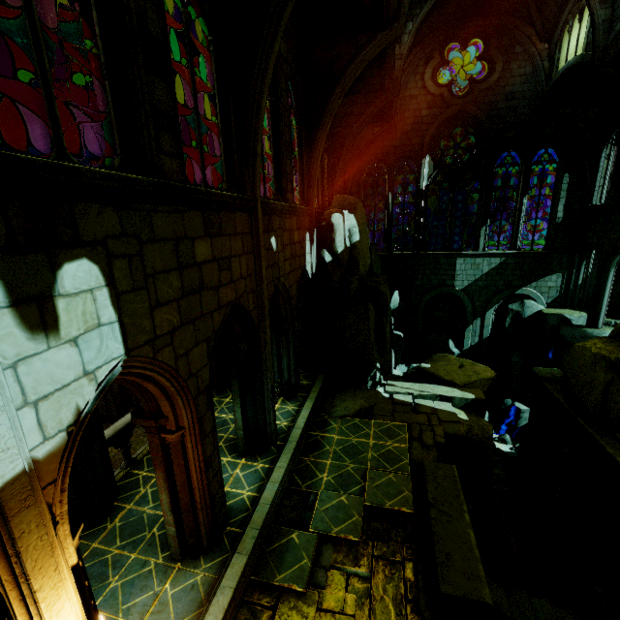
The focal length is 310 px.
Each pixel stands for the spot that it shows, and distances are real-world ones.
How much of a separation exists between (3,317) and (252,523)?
6.28m

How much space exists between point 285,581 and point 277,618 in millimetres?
529

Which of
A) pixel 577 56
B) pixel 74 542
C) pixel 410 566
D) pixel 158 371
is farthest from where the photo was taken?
pixel 577 56

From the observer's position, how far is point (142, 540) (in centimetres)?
664

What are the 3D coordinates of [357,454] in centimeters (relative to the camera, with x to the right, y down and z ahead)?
(144, 434, 929)

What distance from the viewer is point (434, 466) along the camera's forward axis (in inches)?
331

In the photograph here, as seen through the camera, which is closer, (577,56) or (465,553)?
(465,553)

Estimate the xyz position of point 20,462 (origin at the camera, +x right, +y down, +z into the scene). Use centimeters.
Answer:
(-259, 137, 278)

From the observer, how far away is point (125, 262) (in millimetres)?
3986

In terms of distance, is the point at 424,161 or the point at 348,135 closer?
the point at 348,135

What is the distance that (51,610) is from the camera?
10.1 ft

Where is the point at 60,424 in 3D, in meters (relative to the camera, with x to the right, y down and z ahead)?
(-2.62, 1.21, 3.26)

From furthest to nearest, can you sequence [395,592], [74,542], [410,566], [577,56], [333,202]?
[577,56]
[333,202]
[410,566]
[395,592]
[74,542]

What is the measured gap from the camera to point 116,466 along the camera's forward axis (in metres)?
17.9

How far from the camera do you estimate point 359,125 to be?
55.5ft

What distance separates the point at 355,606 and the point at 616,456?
10.2 m

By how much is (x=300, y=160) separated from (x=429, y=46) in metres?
15.7

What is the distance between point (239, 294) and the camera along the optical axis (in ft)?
23.4

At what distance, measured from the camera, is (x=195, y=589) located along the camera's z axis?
5.68 metres

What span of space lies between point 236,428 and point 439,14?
84.6ft

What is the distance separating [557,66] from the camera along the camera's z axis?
17.8 meters

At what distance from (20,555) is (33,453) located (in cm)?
85

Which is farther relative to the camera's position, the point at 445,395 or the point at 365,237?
the point at 365,237
